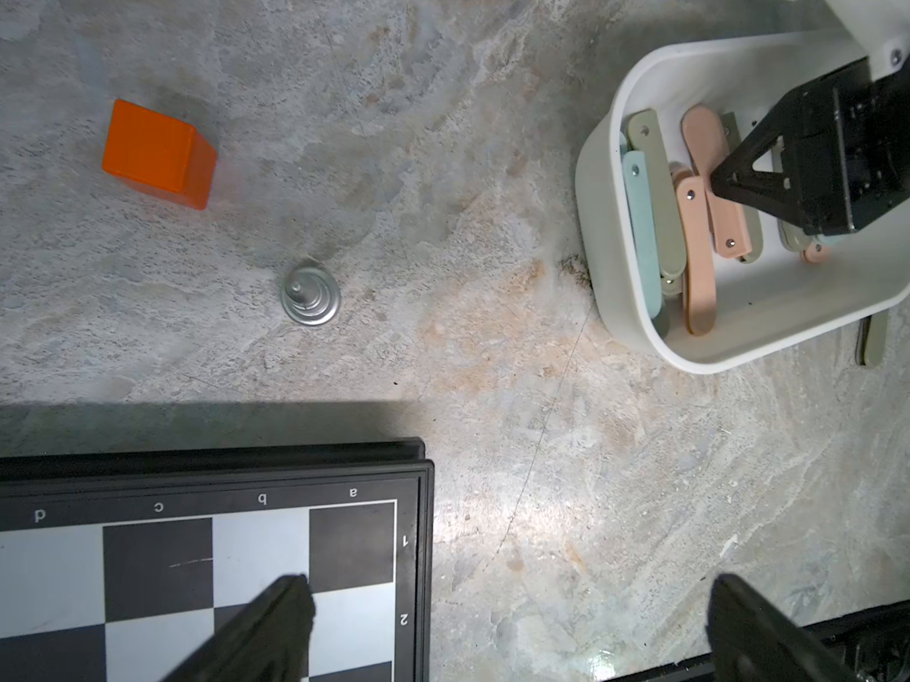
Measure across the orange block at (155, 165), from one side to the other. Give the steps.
Real size ≈ 3.2 cm
Opposite edges: (146, 192), (173, 119)
Size in pixels = √((173 − 146)² + (192 − 119)²) = 78 px
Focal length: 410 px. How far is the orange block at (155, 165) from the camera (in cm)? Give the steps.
Distance from the camera = focal length × real size / size in pixels = 410 × 3.2 / 78 = 16.8 cm
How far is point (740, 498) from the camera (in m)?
0.328
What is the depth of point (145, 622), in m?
0.174
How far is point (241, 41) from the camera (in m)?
0.203
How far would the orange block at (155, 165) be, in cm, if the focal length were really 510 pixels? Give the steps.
Distance from the camera = focal length × real size / size in pixels = 510 × 3.2 / 78 = 20.9 cm
